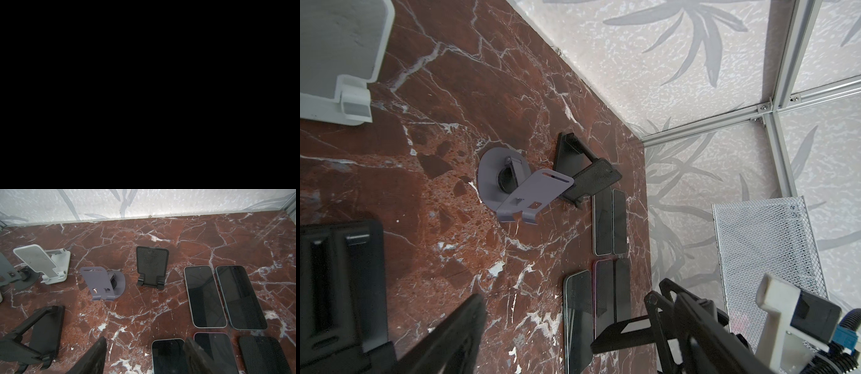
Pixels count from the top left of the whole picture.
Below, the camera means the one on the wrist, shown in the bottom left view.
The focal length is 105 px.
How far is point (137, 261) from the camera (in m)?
0.233
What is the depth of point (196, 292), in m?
0.259
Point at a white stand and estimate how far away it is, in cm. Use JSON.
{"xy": [41, 262], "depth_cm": 27.8}
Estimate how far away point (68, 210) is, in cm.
43.6
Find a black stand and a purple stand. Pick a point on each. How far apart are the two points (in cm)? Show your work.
Black stand: pixel (152, 265), depth ≈ 23.2 cm
Purple stand: pixel (99, 283), depth ≈ 23.4 cm
Gap in the image plane ≈ 12.4 cm
Depth gap = 23.4 - 23.2 = 0.2 cm
Straight-line distance = sqrt(gap in the image plane^2 + depth gap^2) = sqrt(12.4^2 + 0.2^2) = 12.4 cm
